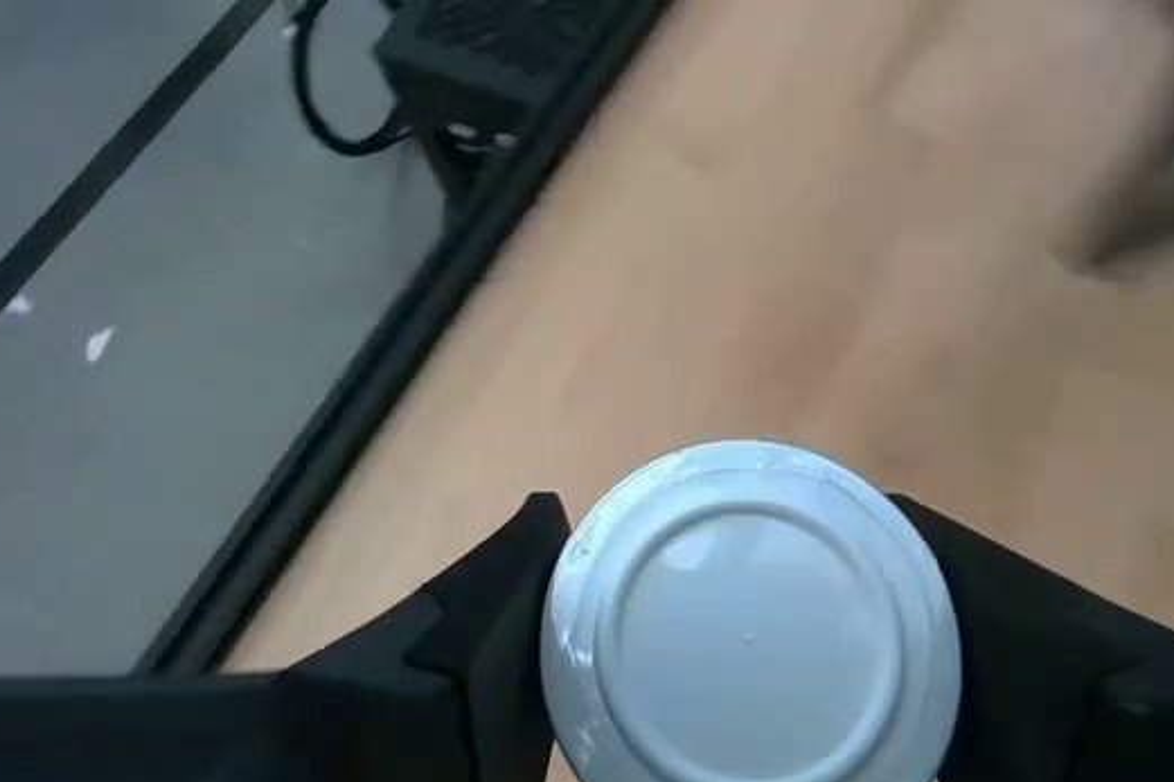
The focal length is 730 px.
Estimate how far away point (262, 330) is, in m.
1.245
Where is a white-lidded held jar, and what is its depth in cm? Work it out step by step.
Location: (751, 627)
Edge pixels: (541, 626), (958, 626)
Apparent size = 958 - 541 = 417 px
Real size ≈ 4.6 cm
Depth = focal length * real size / apparent size = 730 * 4.6 / 417 = 8.1 cm
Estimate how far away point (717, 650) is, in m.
0.077
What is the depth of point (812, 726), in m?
0.074
